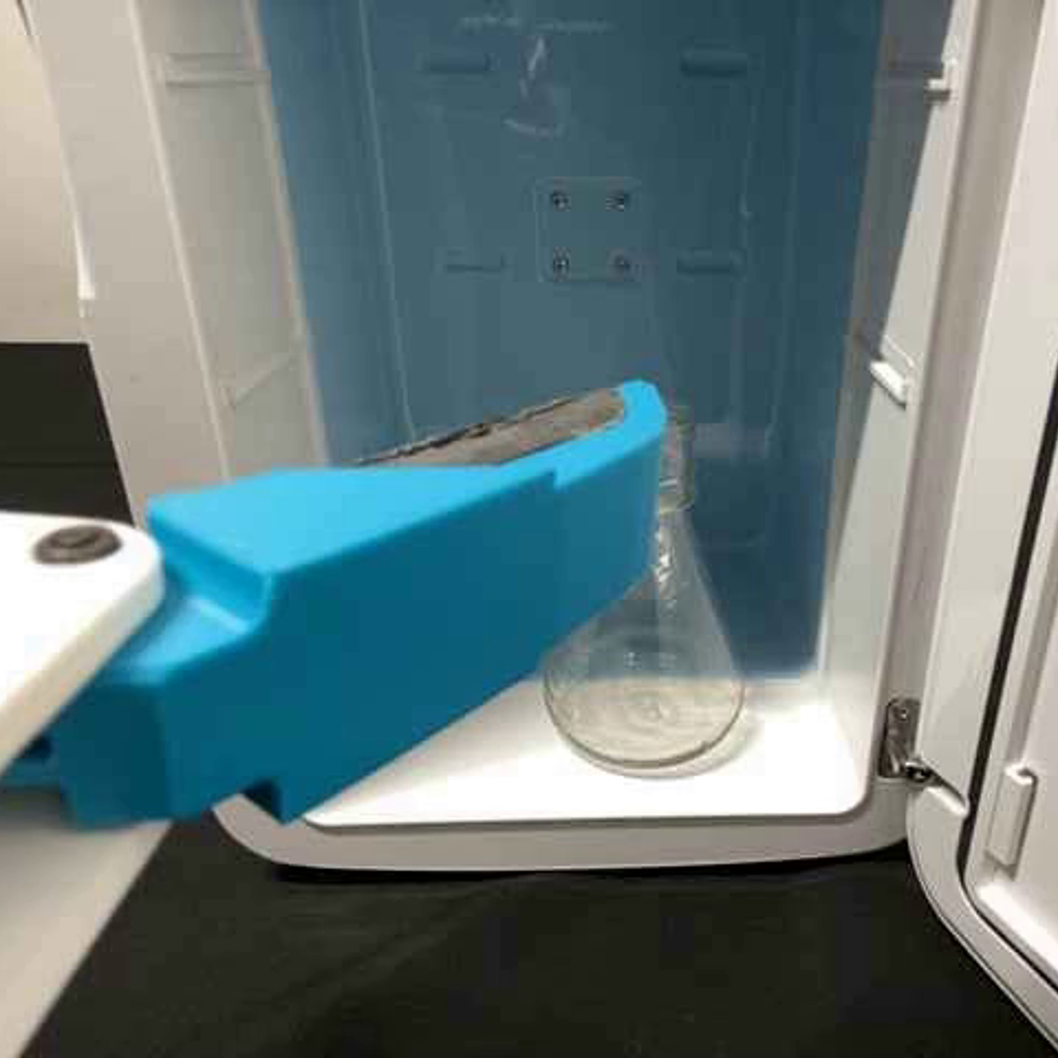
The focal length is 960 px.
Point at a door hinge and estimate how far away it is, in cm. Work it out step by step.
Pixel: (902, 761)
Endpoints: (907, 699), (907, 779)
Size in pixels = 779 - 699 = 80 px
Real size ~ 2.7 cm
Distance from the camera = focal length * real size / size in pixels = 960 * 2.7 / 80 = 32.4 cm
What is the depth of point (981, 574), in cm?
29.2
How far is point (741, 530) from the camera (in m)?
0.535
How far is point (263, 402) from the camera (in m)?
0.324
